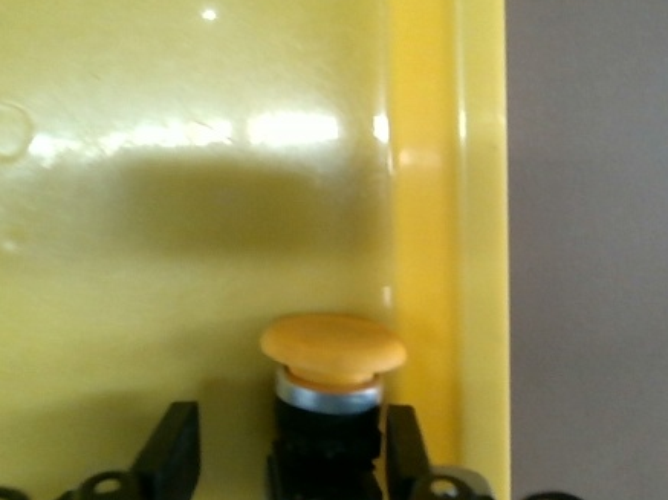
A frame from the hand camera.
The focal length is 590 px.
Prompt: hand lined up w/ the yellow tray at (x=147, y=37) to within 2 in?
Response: Nope.

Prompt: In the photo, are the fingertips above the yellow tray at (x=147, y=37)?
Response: Nope.

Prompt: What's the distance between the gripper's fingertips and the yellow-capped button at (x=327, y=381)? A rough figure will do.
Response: 2 cm.

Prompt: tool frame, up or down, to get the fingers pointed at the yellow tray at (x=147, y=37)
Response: Up.

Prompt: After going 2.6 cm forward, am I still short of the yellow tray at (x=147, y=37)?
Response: Nope.

